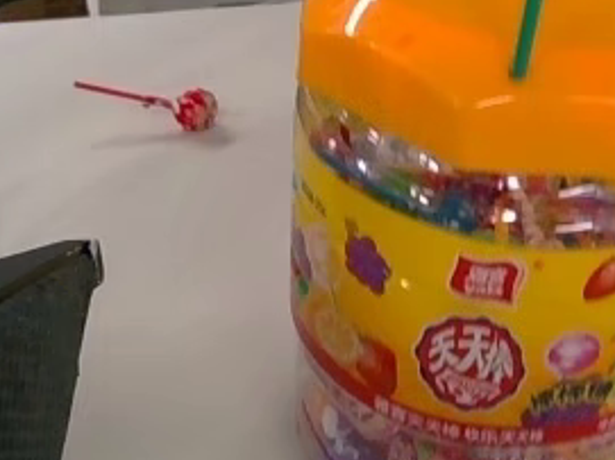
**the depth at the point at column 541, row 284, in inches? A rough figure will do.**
9 inches or so.

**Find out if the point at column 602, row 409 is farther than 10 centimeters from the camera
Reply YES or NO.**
YES

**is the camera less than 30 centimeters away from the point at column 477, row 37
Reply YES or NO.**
YES

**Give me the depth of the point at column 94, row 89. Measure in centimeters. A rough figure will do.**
I'd say 58 centimeters.

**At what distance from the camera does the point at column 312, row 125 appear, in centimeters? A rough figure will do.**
Its depth is about 26 centimeters.

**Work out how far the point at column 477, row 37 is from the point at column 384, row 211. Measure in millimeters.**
The distance is about 52 millimeters.

